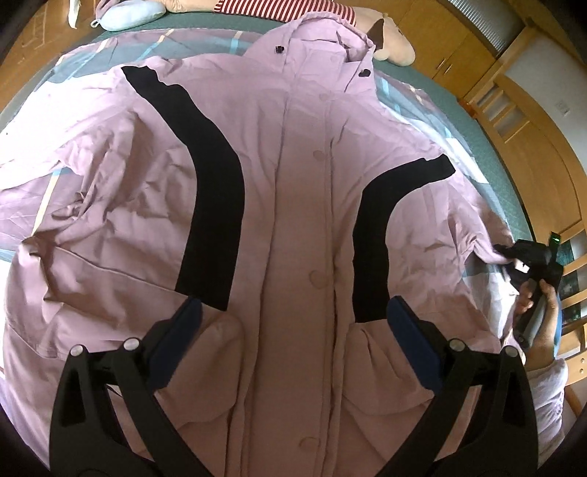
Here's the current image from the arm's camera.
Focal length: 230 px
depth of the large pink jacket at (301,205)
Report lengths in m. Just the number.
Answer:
0.223
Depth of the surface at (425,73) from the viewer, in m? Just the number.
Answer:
0.877
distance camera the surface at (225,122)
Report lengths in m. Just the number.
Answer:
0.232
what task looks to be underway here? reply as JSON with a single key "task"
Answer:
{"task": "handling a jacket laid out flat on a bed, possibly to fold it"}
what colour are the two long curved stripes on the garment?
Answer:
Black
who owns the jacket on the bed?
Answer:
Can't tell who owns it from the photo.
